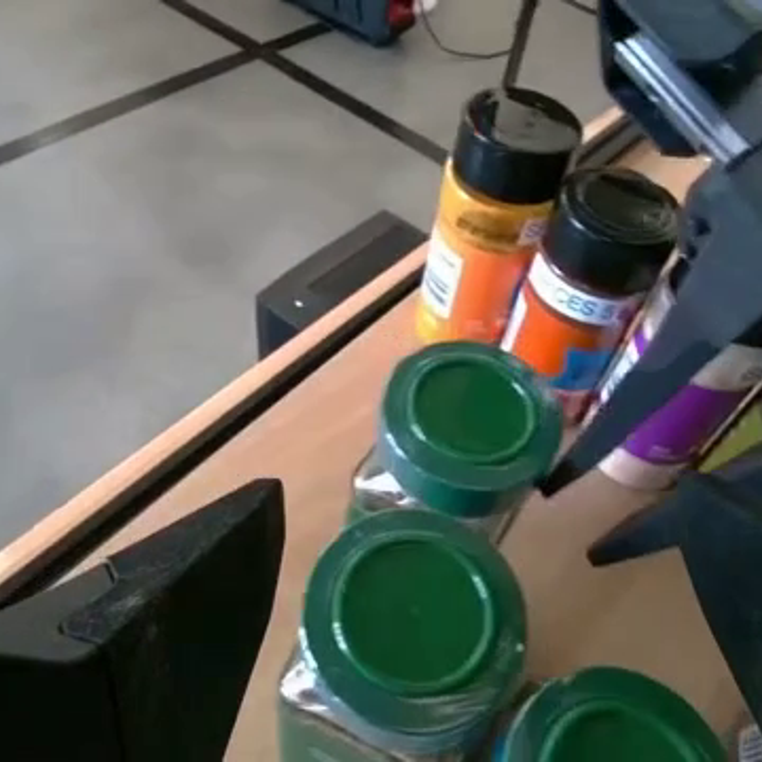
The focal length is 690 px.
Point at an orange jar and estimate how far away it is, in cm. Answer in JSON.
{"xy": [606, 250], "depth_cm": 22.1}
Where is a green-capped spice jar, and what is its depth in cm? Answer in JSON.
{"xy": [398, 684], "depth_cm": 12.2}
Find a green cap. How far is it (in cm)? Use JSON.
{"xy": [470, 415], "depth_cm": 16.5}
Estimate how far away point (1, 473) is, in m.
1.187
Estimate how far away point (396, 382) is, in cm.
16.8
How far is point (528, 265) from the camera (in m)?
0.263
